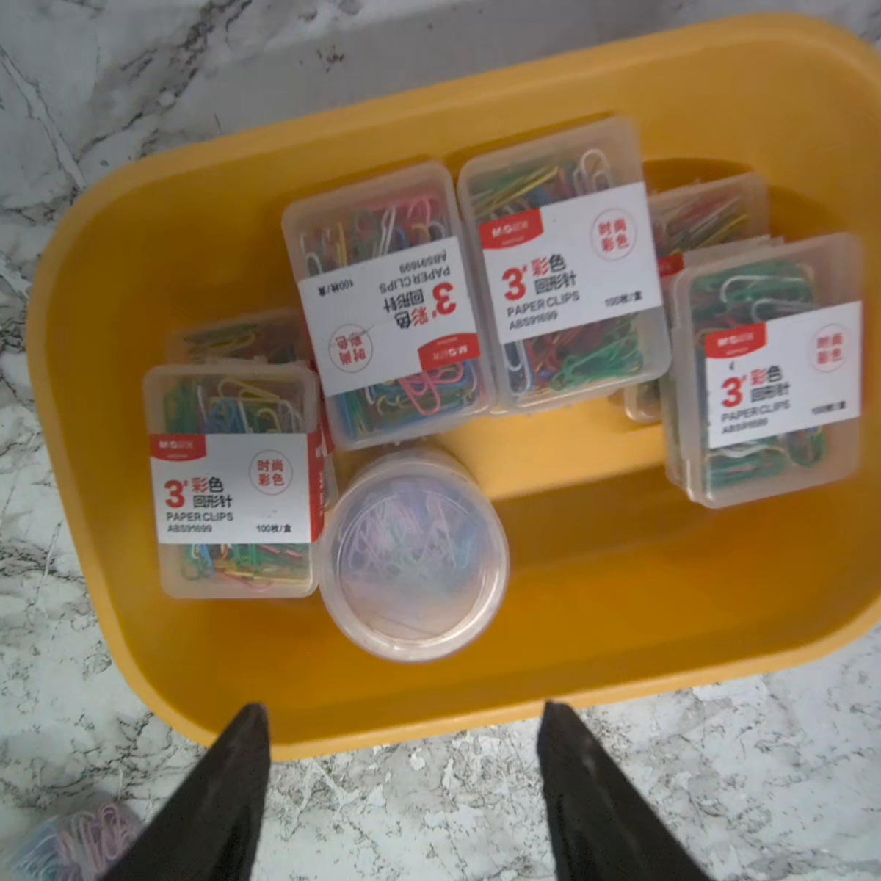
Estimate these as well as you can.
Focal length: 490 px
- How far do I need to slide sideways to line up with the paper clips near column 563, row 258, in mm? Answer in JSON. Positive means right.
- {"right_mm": 46}
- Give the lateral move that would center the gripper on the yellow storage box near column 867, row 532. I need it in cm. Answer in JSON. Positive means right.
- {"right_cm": 13.9}
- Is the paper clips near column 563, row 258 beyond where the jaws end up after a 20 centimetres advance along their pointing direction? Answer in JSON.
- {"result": false}
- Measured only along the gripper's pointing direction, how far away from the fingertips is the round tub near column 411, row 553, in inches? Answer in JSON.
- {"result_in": 2.3}
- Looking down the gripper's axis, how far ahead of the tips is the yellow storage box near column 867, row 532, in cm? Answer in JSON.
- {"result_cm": 5.7}
